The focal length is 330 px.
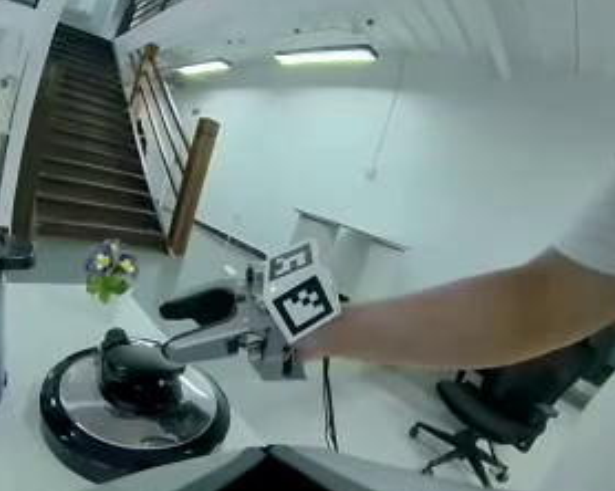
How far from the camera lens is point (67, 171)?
2.708 meters

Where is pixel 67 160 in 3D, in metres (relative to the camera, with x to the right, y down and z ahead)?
(-2.314, -0.910, 2.768)

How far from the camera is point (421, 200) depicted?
2979 millimetres

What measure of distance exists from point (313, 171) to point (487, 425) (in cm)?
292.5

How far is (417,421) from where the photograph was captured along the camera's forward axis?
2.073 metres

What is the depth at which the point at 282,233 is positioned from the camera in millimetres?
3851

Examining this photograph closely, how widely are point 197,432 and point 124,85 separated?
544.4cm

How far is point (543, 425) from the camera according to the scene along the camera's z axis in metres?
1.479

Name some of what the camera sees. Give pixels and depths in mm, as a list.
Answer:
- lid [131, 408]: 313 mm

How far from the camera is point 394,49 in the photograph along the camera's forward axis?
324.8 centimetres

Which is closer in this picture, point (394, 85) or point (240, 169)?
point (394, 85)

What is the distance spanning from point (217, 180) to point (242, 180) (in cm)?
50.4

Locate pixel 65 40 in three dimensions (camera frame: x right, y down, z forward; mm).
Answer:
(-3507, -3266, 3943)

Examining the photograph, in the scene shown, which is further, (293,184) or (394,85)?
(293,184)

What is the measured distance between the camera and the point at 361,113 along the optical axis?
342.3 cm

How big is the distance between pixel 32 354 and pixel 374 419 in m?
2.015

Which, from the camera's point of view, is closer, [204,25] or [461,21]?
[461,21]

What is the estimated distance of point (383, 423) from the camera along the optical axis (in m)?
1.928
